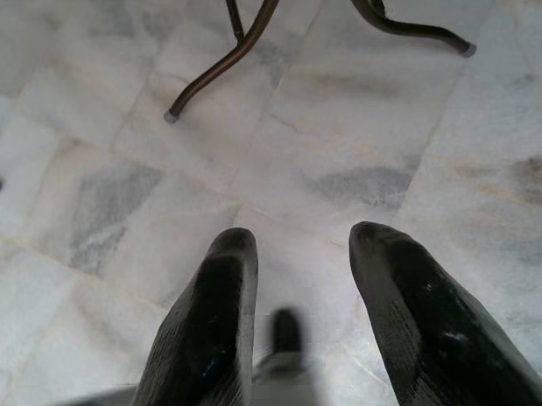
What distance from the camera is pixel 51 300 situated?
2.338ft

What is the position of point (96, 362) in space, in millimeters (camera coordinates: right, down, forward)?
(-334, 306, 676)

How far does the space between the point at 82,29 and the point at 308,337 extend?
2.908 ft

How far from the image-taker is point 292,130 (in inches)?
28.33

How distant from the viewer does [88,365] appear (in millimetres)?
677

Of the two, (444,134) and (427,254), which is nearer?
(427,254)

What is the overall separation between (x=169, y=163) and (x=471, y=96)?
62.5 centimetres

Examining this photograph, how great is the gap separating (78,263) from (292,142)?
1.655 ft

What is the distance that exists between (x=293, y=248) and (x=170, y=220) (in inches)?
10.09

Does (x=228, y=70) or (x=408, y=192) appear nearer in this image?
(x=408, y=192)

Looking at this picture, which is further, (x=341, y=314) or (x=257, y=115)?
(x=257, y=115)

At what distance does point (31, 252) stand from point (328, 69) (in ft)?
2.420

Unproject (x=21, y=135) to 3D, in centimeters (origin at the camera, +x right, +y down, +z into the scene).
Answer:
(-59.4, -16.2, 83.4)

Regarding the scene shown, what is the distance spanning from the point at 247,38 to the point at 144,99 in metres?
0.335

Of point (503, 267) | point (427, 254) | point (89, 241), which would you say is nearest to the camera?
point (427, 254)

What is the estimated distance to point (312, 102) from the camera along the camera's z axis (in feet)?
2.387

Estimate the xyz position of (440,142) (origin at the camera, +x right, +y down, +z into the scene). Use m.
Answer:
(0.329, -0.118, 0.682)

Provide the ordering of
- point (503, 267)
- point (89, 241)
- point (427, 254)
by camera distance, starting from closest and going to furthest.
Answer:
point (427, 254) → point (503, 267) → point (89, 241)

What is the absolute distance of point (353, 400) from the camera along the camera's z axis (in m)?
0.608

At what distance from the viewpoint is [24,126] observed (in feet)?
2.749

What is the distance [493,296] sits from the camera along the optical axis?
623mm

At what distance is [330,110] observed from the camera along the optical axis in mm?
719

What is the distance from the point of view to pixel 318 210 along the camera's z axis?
2.236ft
